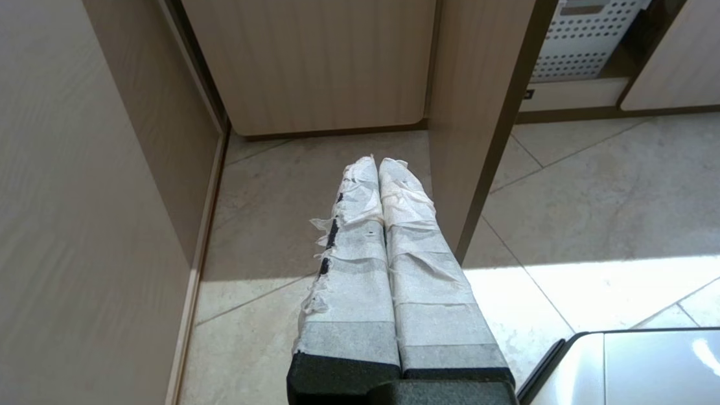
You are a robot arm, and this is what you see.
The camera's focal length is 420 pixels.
### Can you tell how far the surface at (286, 127) is from the camera? Answer in cm.
around 92.9 centimeters

### Looking at this photo, would you say the surface at (704, 192) is nearer to the camera than the surface at (135, 231)? Return a boolean.
false

### whats closer to the camera the surface at (232, 100) or the surface at (0, 79)
the surface at (0, 79)

### Compute the depth difference, the surface at (347, 102) minus the surface at (259, 339). Answer in cm.
around 15.3 centimeters

### How distant is the surface at (347, 102) from the surface at (286, 127)? Answer in cm.
around 15.3 centimeters

### How long would a straight line from the surface at (135, 231) to the surface at (0, 79) be? Answer in cm.
around 27.3 centimeters

### In three-dimensional space, how far apart are the surface at (259, 339) and the surface at (704, 192)? Answer in cm.
around 91.2 centimeters

